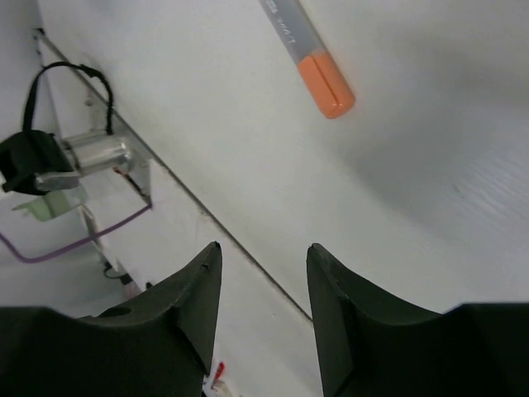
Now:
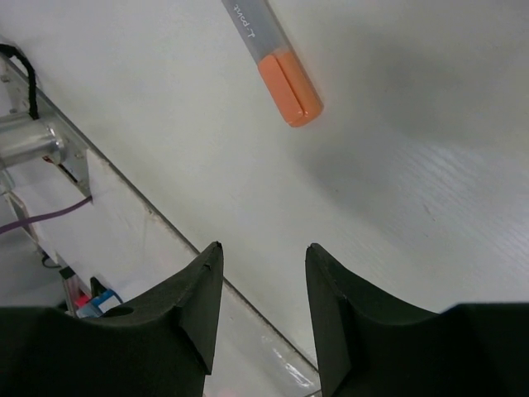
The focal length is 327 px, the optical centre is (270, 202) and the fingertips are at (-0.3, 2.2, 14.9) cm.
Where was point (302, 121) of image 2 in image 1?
[337, 113]
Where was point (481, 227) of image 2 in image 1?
[510, 201]
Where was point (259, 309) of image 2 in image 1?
[300, 304]
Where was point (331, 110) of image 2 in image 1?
[362, 102]
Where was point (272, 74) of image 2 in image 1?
[310, 73]
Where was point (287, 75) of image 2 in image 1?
[323, 73]
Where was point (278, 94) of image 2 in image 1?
[316, 90]
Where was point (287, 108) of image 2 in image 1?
[323, 102]
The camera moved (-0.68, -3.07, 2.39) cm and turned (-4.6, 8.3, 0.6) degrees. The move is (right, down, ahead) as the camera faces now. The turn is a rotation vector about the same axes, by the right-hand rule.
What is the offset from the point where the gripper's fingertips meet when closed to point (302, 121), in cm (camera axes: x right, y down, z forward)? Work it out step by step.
In image 1: (337, 113)
Lens distortion: small
Without the rotation = (337, 113) rotated by (4.6, -8.3, -0.6) degrees = (289, 86)
Disparity in y = 86 - 121 = -35 px
Pixels from centre = 86 - 202 = -116 px
Depth = (focal length * move down - pixels from centre * move ahead) / disparity = (327 * (-3.07) - (-116) * 2.39) / (-35) = (-1003.89 - (-277.24)) / (-35) = -726.65 / (-35) = 20.8 cm
Right of the camera = (x - centre x) * depth / focal length = (302 - 270) * 20.8 / 327 = 2.0 cm
Down from the camera = (y - centre y) * depth / focal length = (121 - 202) * 20.8 / 327 = -5.2 cm
Offset = (right, down, depth) - fingertips = (2.0, -5.2, 20.8) - (-0.3, 2.2, 14.9) = (2.3, -7.4, 5.9) cm
Between the fingers? no
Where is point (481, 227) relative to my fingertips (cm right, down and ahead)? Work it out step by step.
In image 1: (510, 201)
Lens distortion: small
Without the rotation = (510, 201) rotated by (4.6, -8.3, -0.6) degrees = (444, 174)
Disparity in y = 174 - 227 = -53 px
Pixels from centre = 174 - 202 = -28 px
Depth = (focal length * move down - pixels from centre * move ahead) / disparity = (327 * (-3.07) - (-28) * 2.39) / (-53) = (-1003.89 - (-66.92)) / (-53) = -936.97 / (-53) = 17.7 cm
Right of the camera ≈ 11.6 cm
Down from the camera ≈ 1.3 cm
Offset = (right, down, depth) - fingertips = (11.6, 1.3, 17.7) - (-0.3, 2.2, 14.9) = (11.9, -0.9, 2.8) cm
Between the fingers? no
